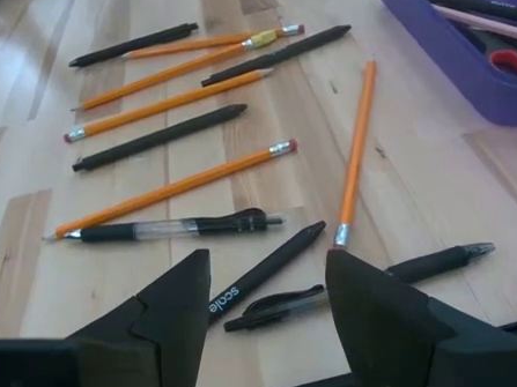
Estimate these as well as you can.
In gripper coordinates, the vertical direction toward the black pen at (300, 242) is down.
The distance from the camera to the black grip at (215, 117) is 29 centimeters.
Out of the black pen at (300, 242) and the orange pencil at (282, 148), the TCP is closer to the black pen.
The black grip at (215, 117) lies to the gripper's left.
